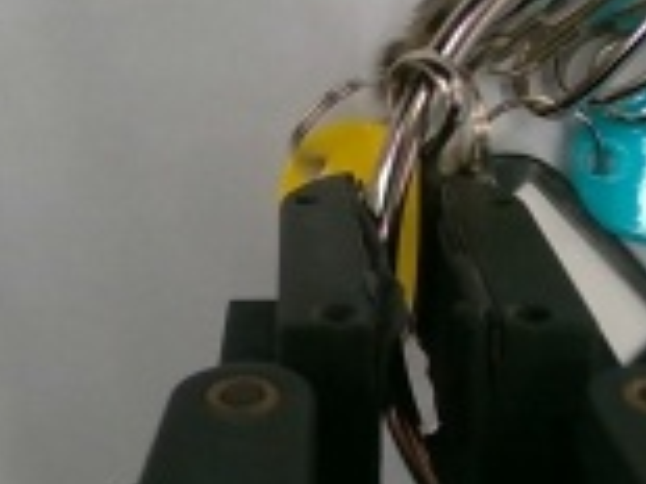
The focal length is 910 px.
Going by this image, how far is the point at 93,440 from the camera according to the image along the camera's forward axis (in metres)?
0.147

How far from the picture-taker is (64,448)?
5.83 inches

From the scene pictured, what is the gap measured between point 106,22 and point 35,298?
4.5cm

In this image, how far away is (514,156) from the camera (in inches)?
4.24

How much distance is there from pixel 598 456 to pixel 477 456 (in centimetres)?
1.3

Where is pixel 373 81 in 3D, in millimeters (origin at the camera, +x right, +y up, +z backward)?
(7, 21, -118)

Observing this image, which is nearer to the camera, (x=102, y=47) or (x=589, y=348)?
(x=589, y=348)

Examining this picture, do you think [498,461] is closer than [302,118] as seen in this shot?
Yes

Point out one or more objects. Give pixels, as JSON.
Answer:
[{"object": "yellow tag", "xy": [335, 152]}]

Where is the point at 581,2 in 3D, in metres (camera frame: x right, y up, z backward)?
(0.028, 0.026, -0.096)

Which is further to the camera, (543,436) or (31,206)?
(31,206)

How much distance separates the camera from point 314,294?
8.6cm

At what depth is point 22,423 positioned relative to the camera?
0.487ft

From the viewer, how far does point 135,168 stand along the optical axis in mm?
138

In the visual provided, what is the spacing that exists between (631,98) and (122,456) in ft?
0.310

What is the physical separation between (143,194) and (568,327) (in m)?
0.079

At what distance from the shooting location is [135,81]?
0.136 meters

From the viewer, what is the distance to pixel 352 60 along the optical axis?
0.419 ft
